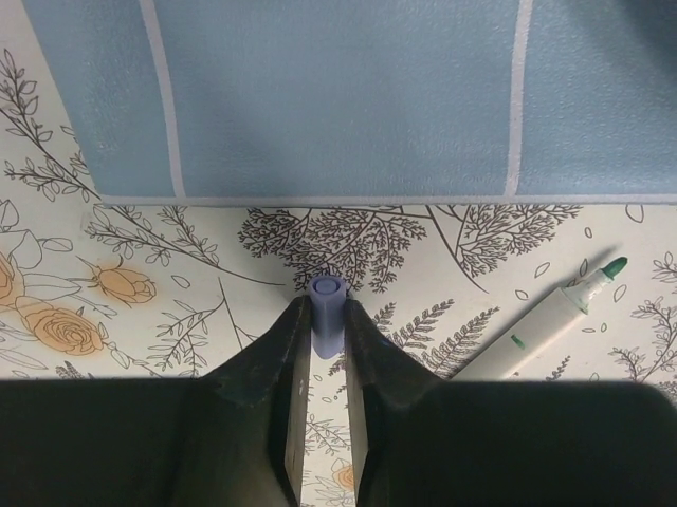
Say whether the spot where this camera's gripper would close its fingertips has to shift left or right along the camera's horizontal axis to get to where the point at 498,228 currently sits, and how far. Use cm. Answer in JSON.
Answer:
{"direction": "right", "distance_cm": 5.4}

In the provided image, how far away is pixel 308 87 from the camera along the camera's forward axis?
0.097m

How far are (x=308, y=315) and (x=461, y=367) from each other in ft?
0.259

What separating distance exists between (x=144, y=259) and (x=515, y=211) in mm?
120

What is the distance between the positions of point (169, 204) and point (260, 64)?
0.141ft

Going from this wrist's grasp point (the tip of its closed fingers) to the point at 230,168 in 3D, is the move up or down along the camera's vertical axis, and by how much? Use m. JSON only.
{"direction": "up", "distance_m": 0.040}

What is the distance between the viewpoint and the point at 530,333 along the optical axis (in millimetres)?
148

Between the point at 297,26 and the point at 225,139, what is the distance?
3.1 cm

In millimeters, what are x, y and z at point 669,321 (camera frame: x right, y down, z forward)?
(128, 24, 155)

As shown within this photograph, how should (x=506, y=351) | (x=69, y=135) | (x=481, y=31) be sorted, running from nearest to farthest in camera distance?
(x=481, y=31) → (x=69, y=135) → (x=506, y=351)

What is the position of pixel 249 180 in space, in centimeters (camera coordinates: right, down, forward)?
(-2.0, -1.9, 10.4)

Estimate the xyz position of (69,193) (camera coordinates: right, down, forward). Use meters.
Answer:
(-0.078, -0.019, 0.122)

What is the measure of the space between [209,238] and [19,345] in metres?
0.102

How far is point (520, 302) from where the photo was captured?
0.149m

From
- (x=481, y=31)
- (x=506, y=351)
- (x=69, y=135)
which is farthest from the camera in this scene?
(x=506, y=351)

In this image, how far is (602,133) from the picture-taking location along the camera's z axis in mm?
95

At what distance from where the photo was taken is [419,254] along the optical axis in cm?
13.6

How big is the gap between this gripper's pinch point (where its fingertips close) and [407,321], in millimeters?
31

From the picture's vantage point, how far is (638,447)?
0.031 meters

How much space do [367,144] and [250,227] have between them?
48 mm

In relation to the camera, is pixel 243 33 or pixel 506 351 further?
pixel 506 351

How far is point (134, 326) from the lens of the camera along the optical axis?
157mm

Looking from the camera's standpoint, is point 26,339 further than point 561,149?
Yes

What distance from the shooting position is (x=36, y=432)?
0.103ft

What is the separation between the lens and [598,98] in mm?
94

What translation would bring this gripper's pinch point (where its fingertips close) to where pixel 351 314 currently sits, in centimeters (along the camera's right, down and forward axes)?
(0.8, -0.1, -2.6)
